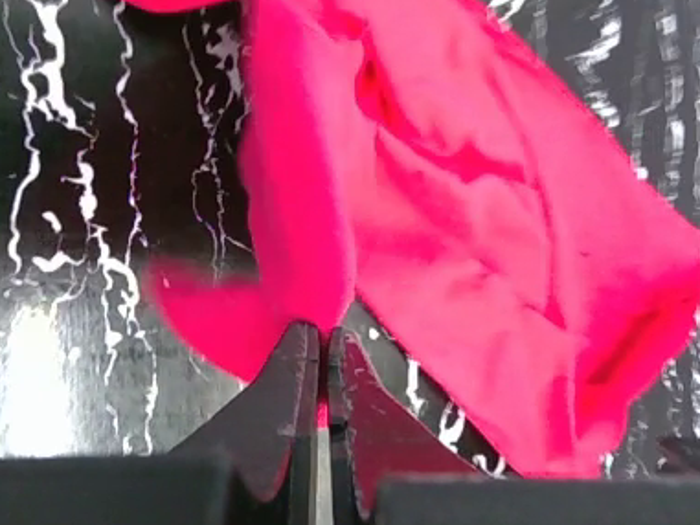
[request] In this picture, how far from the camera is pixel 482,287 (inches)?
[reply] approximately 19.7 in
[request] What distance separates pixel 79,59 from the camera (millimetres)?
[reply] approximately 361 mm
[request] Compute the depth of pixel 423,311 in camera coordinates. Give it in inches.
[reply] approximately 18.8 in
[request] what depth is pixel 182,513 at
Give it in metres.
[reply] approximately 0.033 m
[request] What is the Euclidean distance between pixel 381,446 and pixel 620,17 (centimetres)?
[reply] approximately 62.6 cm
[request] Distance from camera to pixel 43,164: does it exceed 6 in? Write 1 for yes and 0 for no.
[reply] 1
